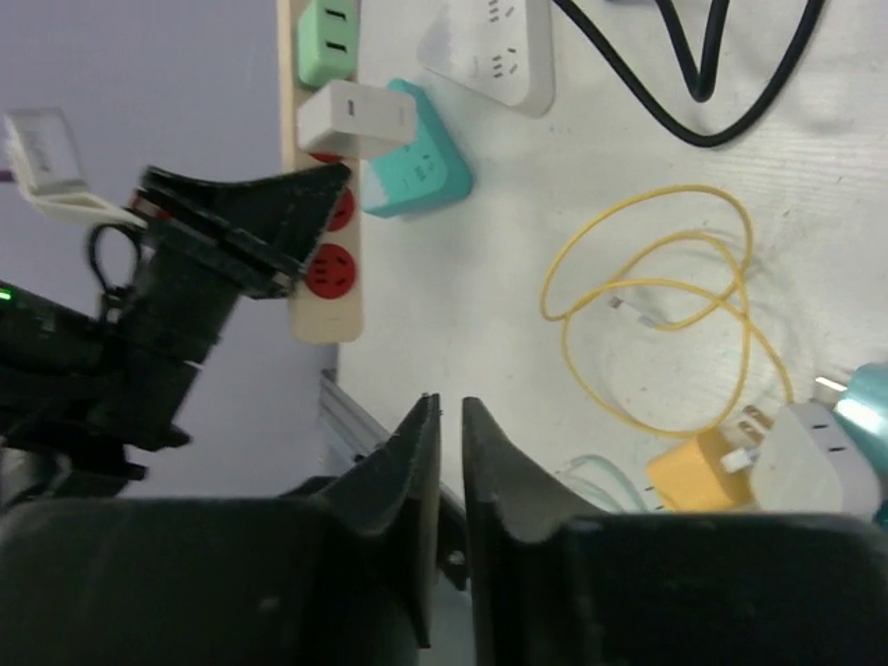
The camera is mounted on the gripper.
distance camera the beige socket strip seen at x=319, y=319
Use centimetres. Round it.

36

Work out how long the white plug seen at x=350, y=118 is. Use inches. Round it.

3

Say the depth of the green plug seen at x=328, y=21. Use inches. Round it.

12

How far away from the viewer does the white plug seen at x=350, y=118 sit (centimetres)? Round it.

30

